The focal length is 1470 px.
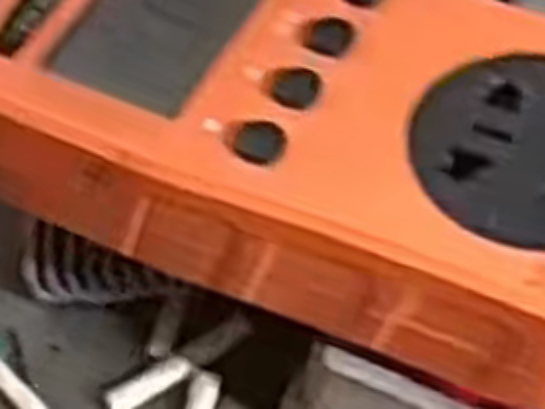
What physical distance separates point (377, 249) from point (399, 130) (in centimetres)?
2.3

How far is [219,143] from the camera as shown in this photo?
24.8cm

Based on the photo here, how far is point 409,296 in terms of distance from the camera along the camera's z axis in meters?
0.243

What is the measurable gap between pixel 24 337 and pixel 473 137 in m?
0.105

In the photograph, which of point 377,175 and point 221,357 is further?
point 221,357

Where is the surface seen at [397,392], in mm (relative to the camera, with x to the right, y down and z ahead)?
(22, 33, 262)

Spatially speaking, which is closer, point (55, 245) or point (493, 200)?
point (493, 200)

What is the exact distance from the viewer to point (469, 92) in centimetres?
25.6

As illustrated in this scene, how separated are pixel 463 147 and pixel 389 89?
0.017m

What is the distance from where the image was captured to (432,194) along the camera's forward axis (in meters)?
0.242

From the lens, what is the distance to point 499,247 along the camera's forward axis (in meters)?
0.235

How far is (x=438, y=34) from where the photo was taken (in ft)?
0.861

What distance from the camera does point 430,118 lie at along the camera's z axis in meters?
0.252

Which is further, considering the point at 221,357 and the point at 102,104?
the point at 221,357

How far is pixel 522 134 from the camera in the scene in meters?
0.251

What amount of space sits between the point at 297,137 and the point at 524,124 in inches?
1.49

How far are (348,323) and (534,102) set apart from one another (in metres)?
0.049

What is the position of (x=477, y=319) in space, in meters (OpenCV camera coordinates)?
(0.032, 0.018, 0.240)

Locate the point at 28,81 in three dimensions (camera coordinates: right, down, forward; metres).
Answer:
(-0.043, -0.022, 0.256)

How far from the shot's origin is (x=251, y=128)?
24.9cm
